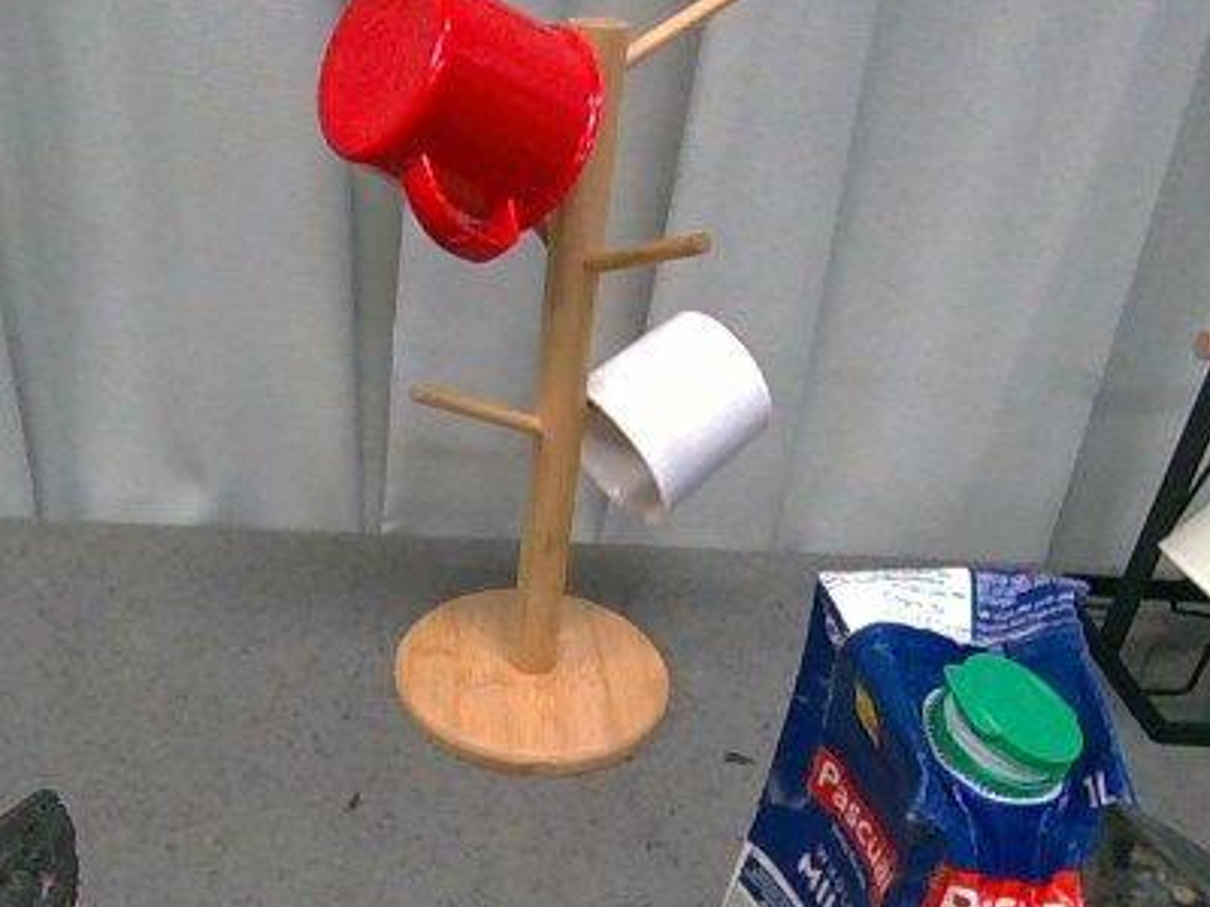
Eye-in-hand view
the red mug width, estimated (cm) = 9
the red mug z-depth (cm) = 37
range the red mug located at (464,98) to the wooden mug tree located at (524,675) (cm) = 27
